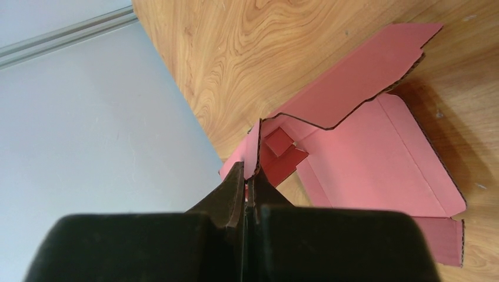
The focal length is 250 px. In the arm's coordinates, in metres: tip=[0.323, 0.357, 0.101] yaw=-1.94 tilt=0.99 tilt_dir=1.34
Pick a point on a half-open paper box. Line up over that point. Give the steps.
Half-open paper box: pixel (342, 135)
Going straight down, the gripper lands at: (343, 106)
Offset right in the image ≈ 0.011 m
Offset up in the image ≈ -0.018 m
Image right, in the arm's axes = (cos(yaw), sin(yaw)) = (cos(-1.94), sin(-1.94)) = (-0.361, -0.933)
Image up, in the arm's axes = (-sin(yaw), cos(yaw)) = (0.933, -0.361)
Move = offset right · image right + offset up · image up = 0.011 · (-0.361, -0.933) + (-0.018) · (0.933, -0.361) = (-0.021, -0.004) m
Goal = tip + move = (0.323, 0.357) + (-0.021, -0.004) = (0.302, 0.353) m
Distance to move = √((-0.021)² + (-0.004)²) = 0.021 m
Already lined up (within 0.02 m)? 0.021 ≥ 0.02, so no
